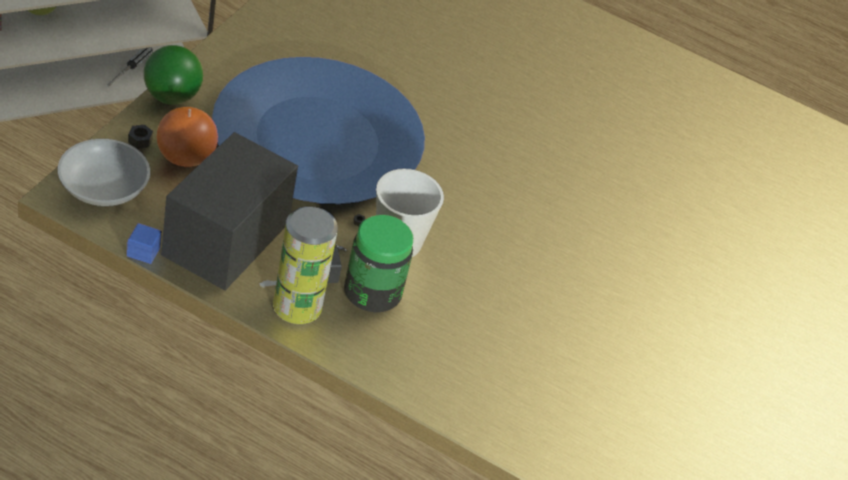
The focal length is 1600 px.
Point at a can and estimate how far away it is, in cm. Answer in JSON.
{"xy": [304, 265], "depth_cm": 164.4}
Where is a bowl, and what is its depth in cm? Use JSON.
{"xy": [103, 171], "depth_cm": 181.7}
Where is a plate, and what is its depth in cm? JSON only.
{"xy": [324, 124], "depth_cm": 193.6}
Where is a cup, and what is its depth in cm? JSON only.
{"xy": [410, 201], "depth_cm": 181.9}
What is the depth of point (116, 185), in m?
1.805
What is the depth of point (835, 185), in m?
2.032
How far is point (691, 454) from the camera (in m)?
1.688
